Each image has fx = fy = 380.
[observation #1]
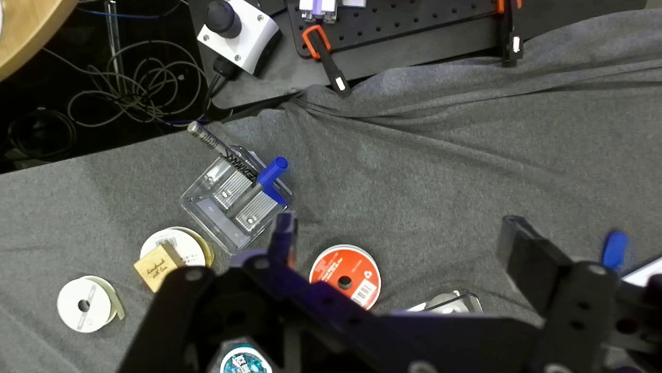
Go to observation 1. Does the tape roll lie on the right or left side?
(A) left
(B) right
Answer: A
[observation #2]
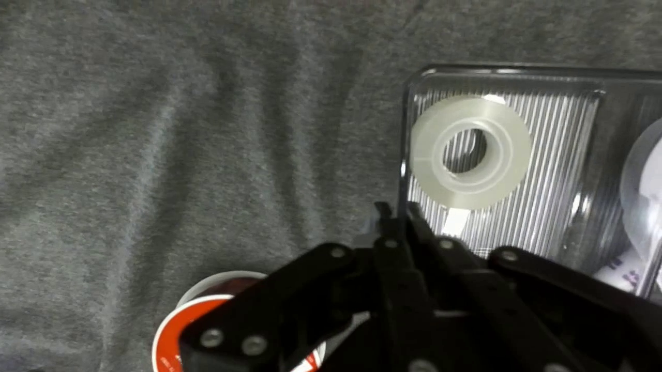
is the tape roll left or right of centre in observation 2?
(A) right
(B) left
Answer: A
